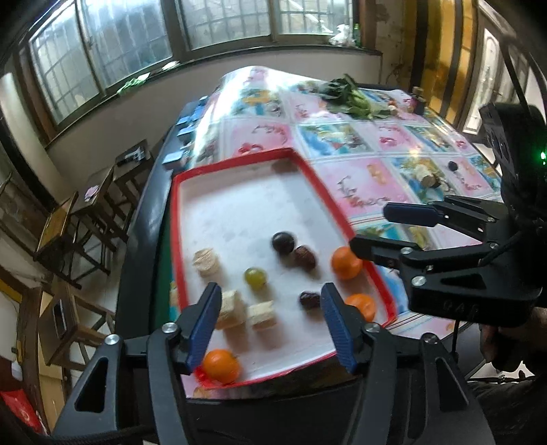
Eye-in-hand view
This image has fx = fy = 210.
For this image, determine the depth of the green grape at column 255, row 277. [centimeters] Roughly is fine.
Roughly 21 cm from the viewpoint.
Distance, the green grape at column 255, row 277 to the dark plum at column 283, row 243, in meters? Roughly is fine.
About 0.05 m.
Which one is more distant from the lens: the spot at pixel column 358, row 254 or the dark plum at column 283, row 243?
It's the dark plum at column 283, row 243.
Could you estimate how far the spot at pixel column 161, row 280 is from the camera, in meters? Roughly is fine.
The spot at pixel column 161, row 280 sits about 0.25 m away.
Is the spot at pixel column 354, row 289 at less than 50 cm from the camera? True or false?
True
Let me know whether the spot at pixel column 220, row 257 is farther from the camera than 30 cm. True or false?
False
